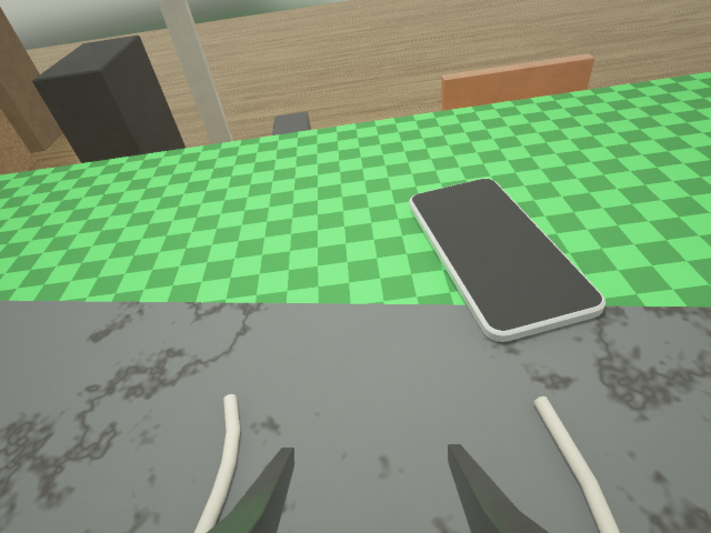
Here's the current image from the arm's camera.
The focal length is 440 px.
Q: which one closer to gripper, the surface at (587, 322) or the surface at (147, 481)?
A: the surface at (147, 481)
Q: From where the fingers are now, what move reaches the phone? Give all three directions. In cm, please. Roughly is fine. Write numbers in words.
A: right: eight centimetres, up: six centimetres and forward: twelve centimetres
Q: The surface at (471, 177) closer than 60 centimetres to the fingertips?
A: yes
